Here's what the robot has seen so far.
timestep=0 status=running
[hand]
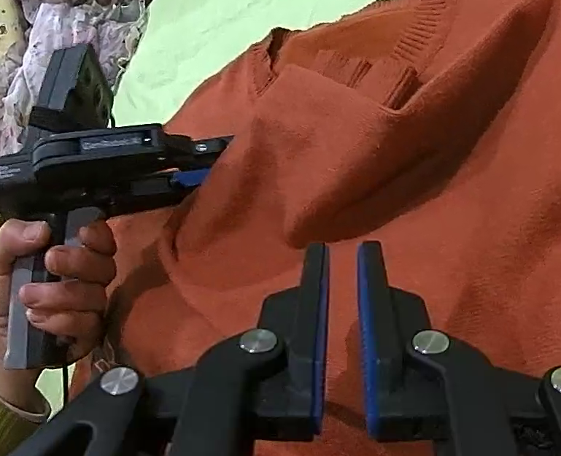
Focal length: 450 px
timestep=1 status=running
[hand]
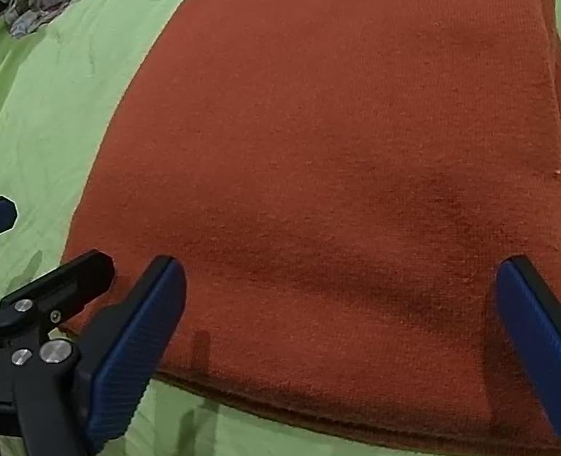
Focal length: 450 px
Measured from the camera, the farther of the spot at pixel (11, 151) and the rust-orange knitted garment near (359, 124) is the spot at pixel (11, 151).
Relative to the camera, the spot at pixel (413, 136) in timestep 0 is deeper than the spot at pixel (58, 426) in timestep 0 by 0.10 m.
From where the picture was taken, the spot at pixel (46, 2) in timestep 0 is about 0.62 m away.
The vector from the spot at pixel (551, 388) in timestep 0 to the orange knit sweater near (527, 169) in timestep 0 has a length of 0.10 m.
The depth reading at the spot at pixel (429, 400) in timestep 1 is 0.12 m.
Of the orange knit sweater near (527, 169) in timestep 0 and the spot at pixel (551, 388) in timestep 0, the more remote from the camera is the orange knit sweater near (527, 169) in timestep 0.
